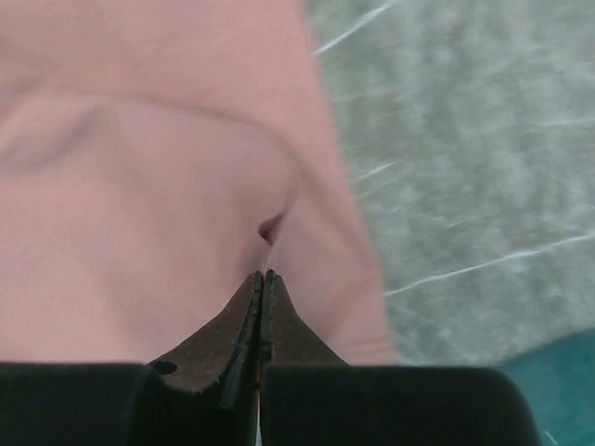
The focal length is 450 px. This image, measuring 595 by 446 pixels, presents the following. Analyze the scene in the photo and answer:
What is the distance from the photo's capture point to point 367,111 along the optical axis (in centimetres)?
21.4

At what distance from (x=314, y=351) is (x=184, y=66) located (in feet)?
0.45

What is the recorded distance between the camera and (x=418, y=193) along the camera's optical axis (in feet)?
0.78

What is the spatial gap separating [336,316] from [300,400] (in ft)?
0.71

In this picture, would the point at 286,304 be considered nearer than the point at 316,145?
Yes

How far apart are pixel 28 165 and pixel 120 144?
3.7cm

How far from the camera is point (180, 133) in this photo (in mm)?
186

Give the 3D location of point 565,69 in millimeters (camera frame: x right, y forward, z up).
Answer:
(138, 236, 79)

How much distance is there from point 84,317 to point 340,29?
0.570 ft

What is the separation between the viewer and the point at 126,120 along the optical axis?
0.588 ft

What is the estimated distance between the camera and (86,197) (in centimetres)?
18.5

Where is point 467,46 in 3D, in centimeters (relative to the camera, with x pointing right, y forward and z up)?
(8.0, 21.6, 8.4)

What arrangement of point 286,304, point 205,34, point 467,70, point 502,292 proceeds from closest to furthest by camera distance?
point 286,304 → point 205,34 → point 467,70 → point 502,292

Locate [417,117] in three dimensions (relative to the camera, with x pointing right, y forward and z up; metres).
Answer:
(0.058, 0.222, 0.052)

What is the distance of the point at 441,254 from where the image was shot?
0.26 meters

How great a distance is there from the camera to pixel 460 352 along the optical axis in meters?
0.29

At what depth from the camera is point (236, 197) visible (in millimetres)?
201

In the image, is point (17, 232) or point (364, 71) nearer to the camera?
point (17, 232)

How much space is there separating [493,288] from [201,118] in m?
0.20

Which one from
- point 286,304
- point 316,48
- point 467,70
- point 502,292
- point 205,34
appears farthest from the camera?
point 502,292

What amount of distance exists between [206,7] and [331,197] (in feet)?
0.32

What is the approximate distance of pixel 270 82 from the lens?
0.19 metres

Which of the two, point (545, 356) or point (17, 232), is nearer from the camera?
point (17, 232)
